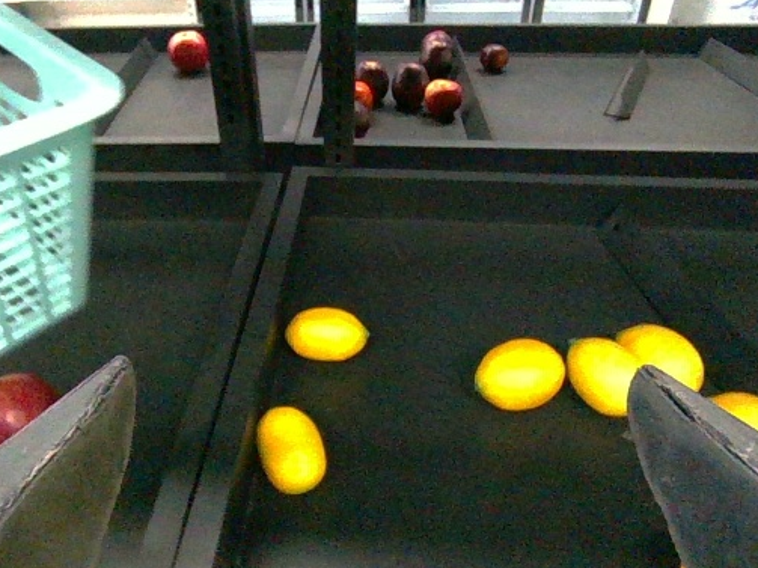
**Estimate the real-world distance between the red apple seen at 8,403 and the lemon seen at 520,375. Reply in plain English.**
The distance of the red apple seen at 8,403 from the lemon seen at 520,375 is about 17.5 in.

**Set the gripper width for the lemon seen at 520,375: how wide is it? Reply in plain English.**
A grasp on the lemon seen at 520,375 requires a jaw opening of about 3.4 in.

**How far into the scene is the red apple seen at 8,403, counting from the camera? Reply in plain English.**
Judging by eye, the red apple seen at 8,403 is 18.1 in from the camera.

